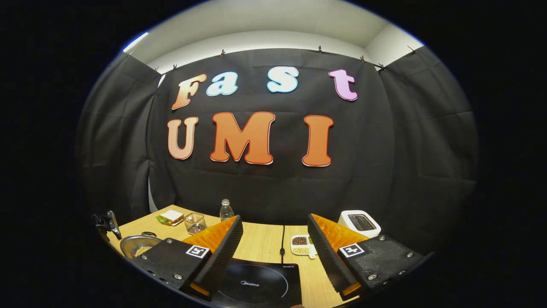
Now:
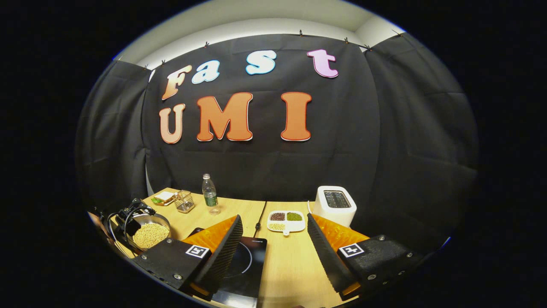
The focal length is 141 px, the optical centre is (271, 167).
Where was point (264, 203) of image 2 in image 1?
[283, 228]
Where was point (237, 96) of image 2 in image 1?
[258, 116]
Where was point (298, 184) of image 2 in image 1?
[317, 209]
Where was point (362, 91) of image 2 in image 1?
[378, 115]
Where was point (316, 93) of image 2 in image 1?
[338, 117]
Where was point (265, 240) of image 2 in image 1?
[295, 265]
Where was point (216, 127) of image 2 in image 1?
[233, 148]
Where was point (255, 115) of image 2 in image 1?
[276, 138]
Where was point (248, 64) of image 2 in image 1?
[269, 80]
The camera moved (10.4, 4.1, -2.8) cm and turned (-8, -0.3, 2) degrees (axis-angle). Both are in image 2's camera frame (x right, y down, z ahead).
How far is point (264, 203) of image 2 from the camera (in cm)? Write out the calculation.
Same point in image 1: (283, 228)
Lens distortion: too large to triangulate
Depth by eye ~ 71.2 cm
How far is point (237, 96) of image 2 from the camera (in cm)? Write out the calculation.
Same point in image 1: (258, 116)
Lens distortion: too large to triangulate
Depth by eye ~ 64.7 cm
